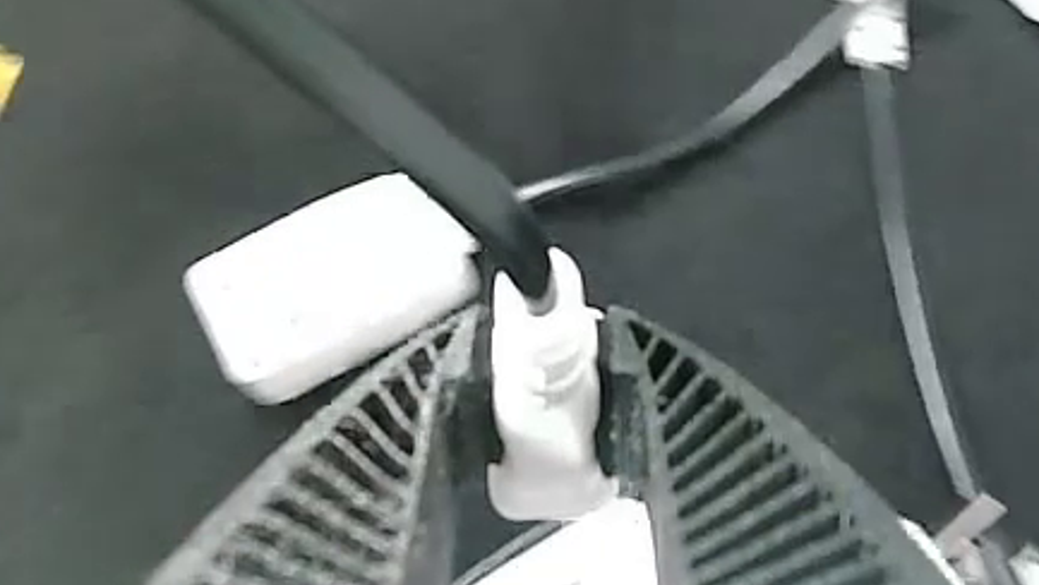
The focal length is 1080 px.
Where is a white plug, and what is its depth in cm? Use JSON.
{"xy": [548, 442], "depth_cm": 12.6}
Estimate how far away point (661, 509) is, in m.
0.100
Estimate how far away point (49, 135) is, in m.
0.243
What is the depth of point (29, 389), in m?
0.223
